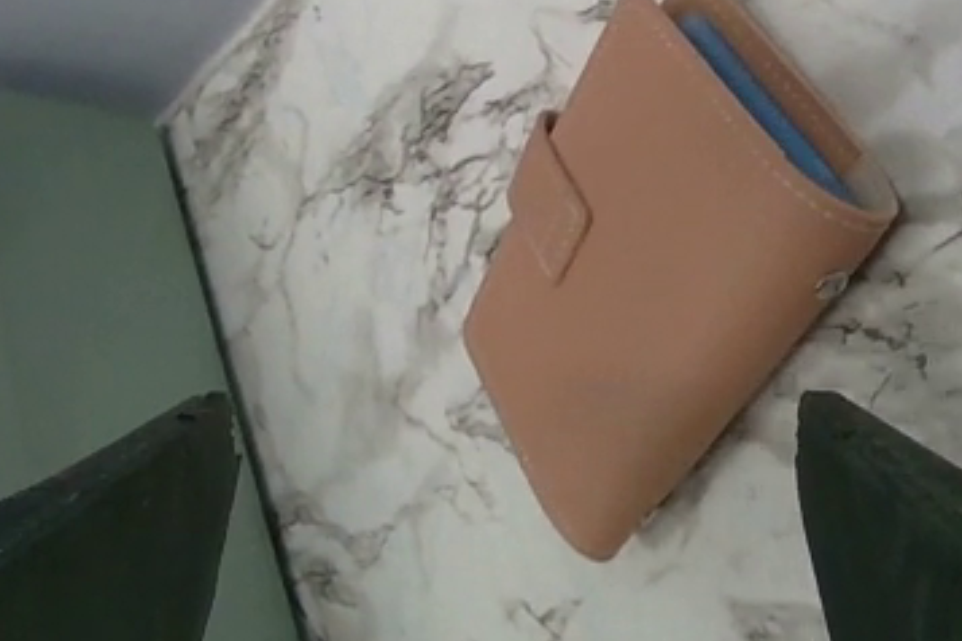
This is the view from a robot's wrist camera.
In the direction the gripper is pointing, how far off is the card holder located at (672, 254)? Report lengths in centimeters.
That'd be 5.5 centimeters.
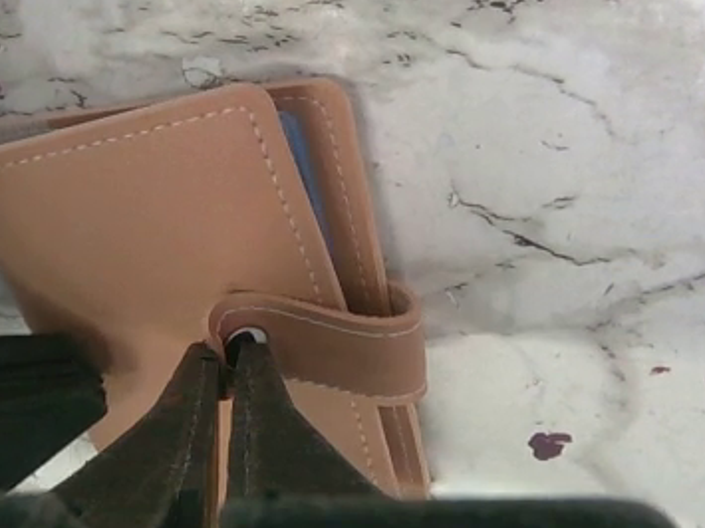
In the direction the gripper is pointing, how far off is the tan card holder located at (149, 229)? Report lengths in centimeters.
That'd be 1.4 centimeters.
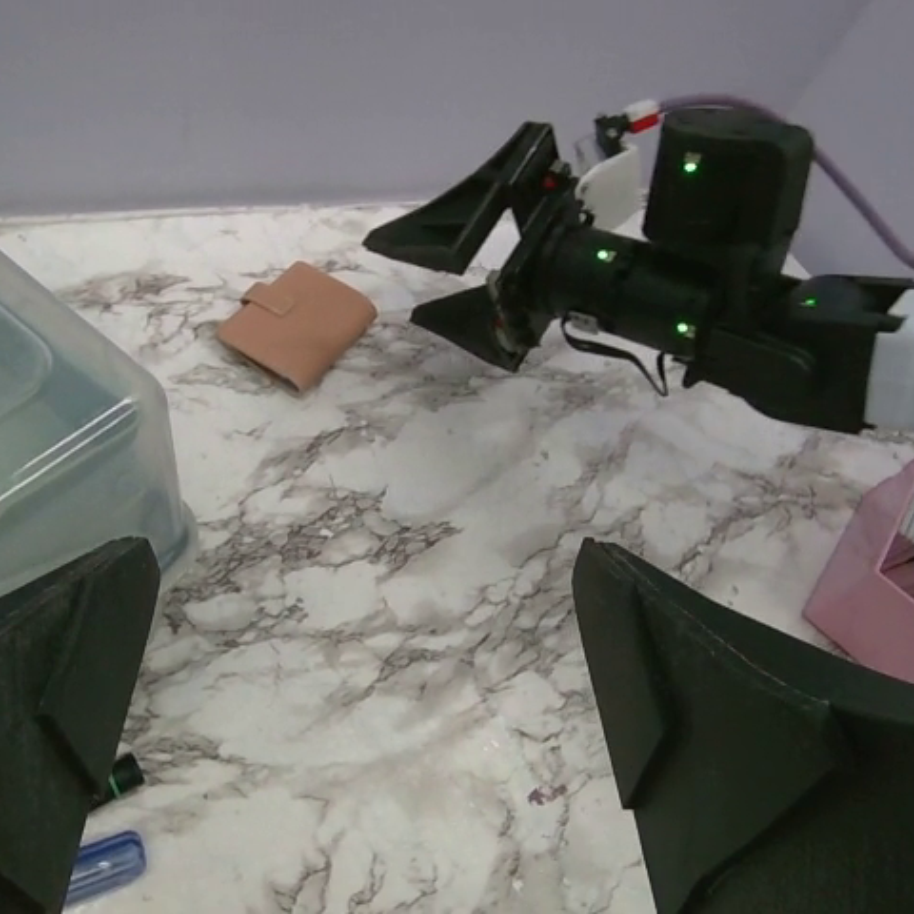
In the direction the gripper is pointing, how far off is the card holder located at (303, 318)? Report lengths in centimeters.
That'd be 35.1 centimeters.
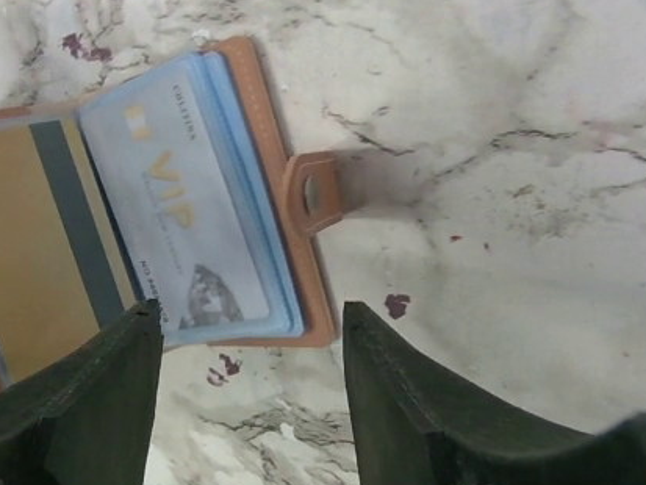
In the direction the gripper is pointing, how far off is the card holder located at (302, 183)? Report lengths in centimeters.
That'd be 3.6 centimeters.
